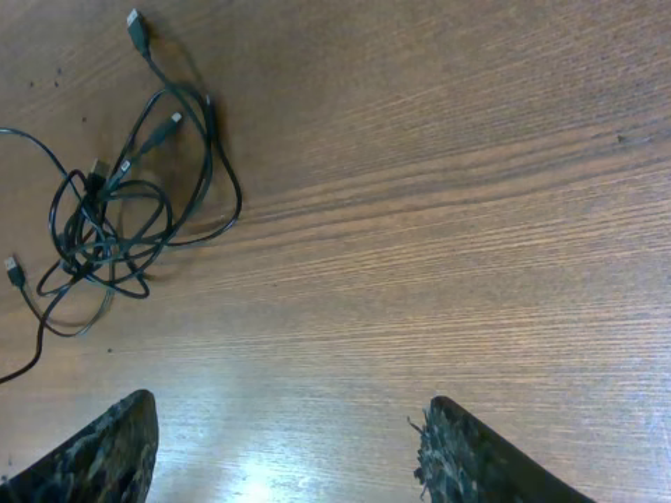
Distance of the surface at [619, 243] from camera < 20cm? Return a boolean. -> False
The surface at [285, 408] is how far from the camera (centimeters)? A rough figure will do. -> About 33cm.
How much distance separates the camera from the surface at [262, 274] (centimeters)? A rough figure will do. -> About 33cm.
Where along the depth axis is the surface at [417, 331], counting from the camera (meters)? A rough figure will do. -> About 0.29m.
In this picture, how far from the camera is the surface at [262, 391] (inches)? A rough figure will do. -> About 13in.
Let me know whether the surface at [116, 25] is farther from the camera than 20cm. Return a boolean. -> True
